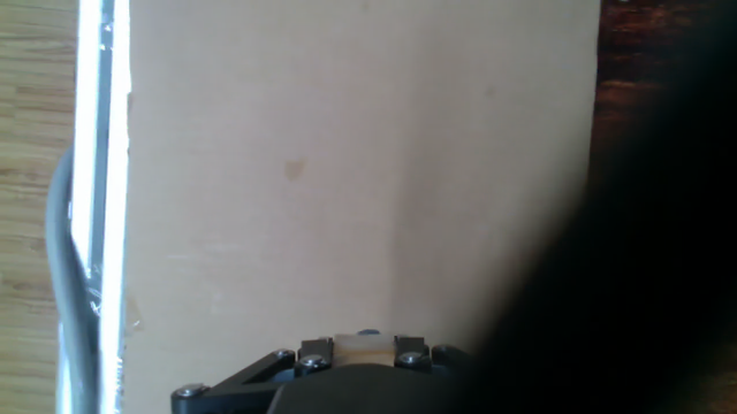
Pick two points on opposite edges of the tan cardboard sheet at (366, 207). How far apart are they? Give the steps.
Real size ≈ 27.3 cm
Endpoints: (129, 207), (559, 207)
Size in the image = 559 − 129 = 430 px
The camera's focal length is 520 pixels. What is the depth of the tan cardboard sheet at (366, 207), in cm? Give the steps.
Depth = focal length × real size / size in the image = 520 × 27.3 / 430 = 33.0 cm
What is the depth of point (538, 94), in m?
0.330
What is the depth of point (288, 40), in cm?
32.6
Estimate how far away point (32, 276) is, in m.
0.986
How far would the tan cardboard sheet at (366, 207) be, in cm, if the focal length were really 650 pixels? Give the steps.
Depth = focal length × real size / size in the image = 650 × 27.3 / 430 = 41.3 cm
